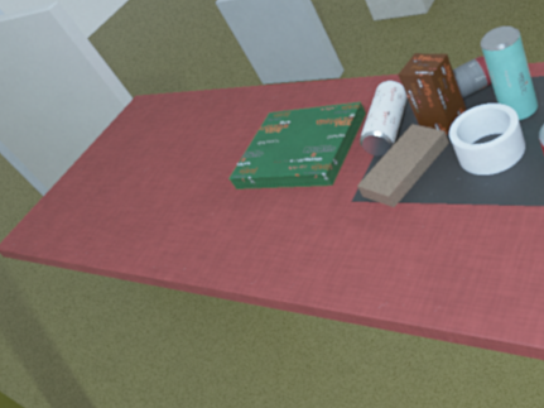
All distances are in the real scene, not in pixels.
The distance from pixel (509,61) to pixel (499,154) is 128mm.
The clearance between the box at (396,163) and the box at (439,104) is 10mm.
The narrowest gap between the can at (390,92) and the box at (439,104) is 31mm.
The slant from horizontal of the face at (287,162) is 0 deg.
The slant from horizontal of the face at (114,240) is 0 deg.
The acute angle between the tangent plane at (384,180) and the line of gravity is 90 deg.
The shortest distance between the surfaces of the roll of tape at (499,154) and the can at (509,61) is 15mm.
